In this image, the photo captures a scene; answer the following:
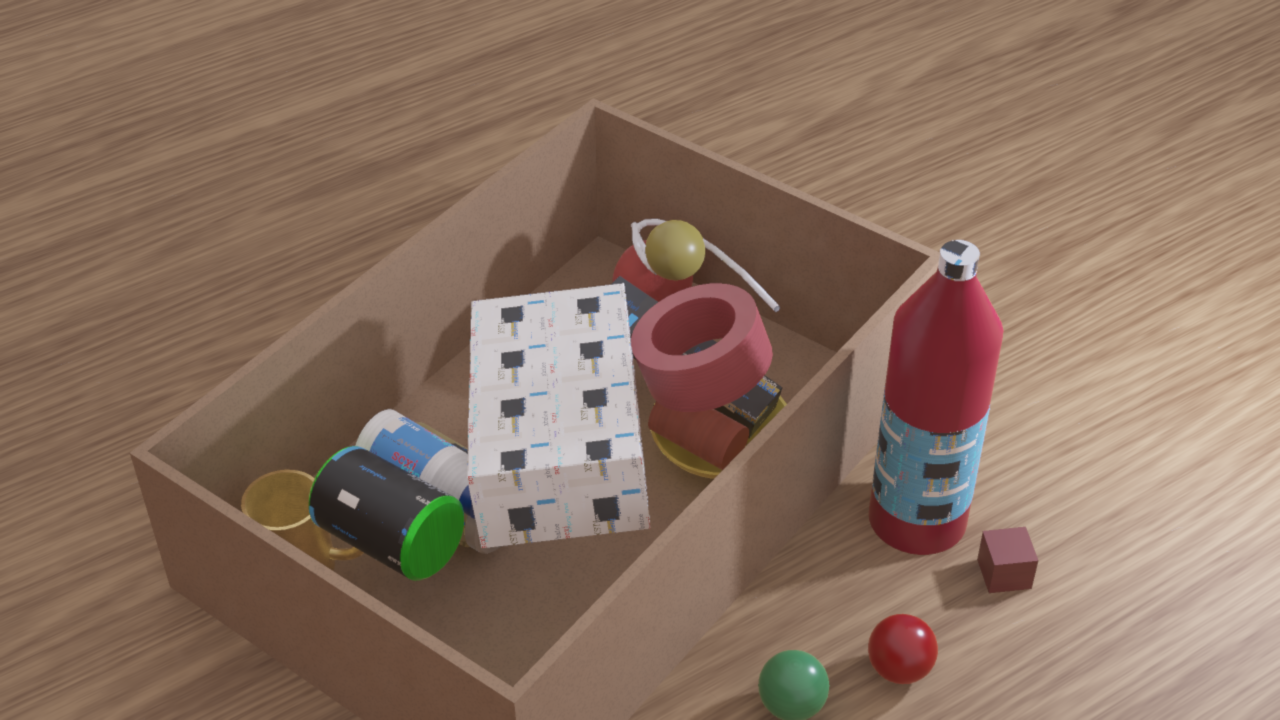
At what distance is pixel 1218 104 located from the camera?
6.643ft

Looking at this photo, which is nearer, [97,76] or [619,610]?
[619,610]

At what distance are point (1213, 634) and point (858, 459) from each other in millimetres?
343

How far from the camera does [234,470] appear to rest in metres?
1.51

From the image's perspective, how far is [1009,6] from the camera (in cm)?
217.4

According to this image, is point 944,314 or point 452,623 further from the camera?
point 452,623

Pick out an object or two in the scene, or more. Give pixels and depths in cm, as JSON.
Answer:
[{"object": "cylinder", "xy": [701, 433], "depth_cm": 156.1}]

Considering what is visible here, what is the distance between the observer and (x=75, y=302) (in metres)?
1.79

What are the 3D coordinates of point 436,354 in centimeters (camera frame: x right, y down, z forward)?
(-19.6, -0.5, 169.6)

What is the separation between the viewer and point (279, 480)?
4.936 feet

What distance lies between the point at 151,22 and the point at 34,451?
71.9 centimetres

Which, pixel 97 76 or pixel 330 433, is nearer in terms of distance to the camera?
pixel 330 433

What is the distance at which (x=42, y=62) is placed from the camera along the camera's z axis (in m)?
2.10

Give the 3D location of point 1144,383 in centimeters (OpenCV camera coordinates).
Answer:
(48.6, 2.3, 169.8)

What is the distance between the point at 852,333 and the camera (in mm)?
1697

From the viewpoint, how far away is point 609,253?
1.84 meters

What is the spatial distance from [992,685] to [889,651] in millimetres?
101

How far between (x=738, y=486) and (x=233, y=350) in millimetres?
594
